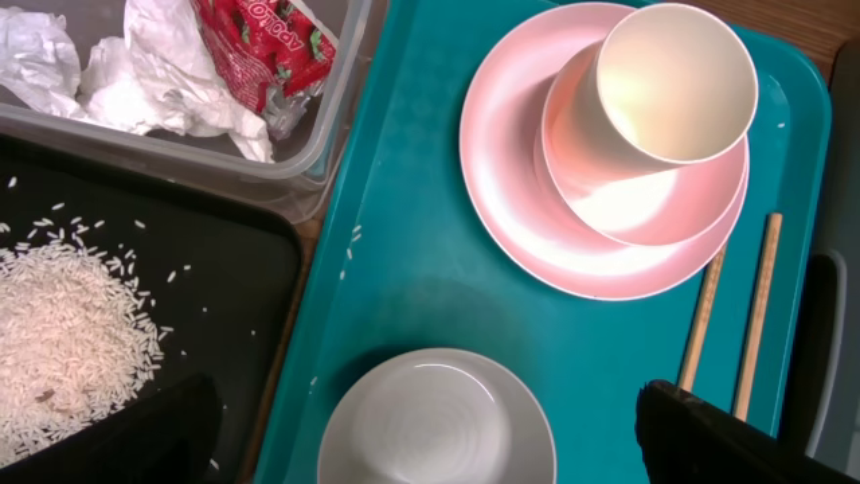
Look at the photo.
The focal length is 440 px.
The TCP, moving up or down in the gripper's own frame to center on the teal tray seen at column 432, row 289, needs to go 7 cm down.
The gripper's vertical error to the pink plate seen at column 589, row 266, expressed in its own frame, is 6 cm down.
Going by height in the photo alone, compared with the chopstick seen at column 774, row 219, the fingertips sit lower.
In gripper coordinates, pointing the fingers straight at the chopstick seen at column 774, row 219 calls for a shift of 23 cm right and 4 cm down.
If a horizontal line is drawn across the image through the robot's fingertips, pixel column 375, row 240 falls above it.
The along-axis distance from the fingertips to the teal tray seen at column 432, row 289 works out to 16 cm.
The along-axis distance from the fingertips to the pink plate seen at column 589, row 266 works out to 17 cm.
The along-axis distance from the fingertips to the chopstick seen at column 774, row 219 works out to 20 cm.
